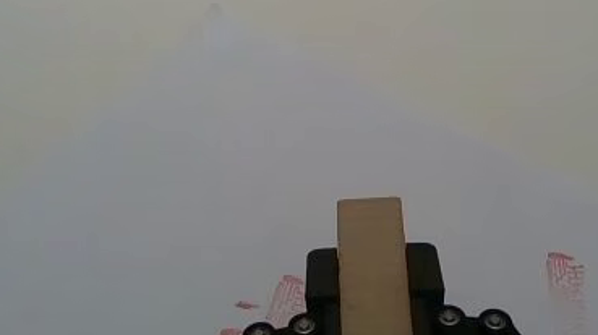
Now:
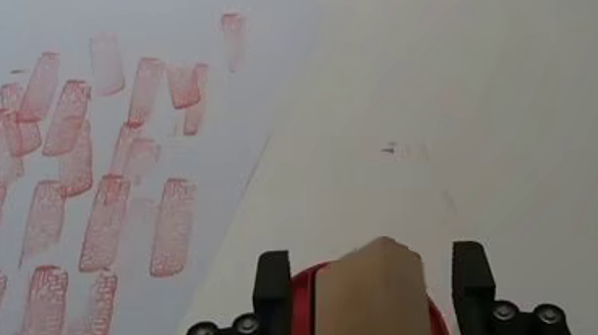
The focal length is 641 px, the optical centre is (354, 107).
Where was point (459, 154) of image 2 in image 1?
out of view
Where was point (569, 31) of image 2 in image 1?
out of view
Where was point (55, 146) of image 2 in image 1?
out of view
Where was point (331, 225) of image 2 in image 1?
out of view
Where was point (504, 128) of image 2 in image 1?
out of view
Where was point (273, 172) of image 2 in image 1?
out of view
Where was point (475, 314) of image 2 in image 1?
on the gripper
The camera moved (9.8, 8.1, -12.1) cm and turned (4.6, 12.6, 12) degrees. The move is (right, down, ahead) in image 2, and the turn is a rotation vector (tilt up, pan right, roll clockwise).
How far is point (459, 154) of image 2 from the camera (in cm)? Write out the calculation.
Same point in image 1: out of view, so can't triangulate
Estimated depth ~ 26.8 cm
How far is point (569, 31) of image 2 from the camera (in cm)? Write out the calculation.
Same point in image 1: out of view, so can't triangulate
Estimated depth ~ 31.6 cm
